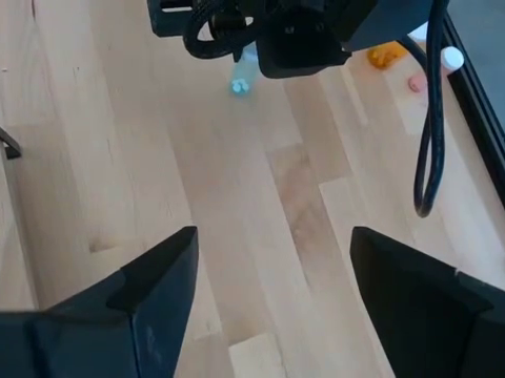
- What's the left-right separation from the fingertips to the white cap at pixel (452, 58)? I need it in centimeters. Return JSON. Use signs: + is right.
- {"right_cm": 22.9}
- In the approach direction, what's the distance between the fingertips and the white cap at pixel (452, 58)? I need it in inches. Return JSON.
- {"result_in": 12.5}
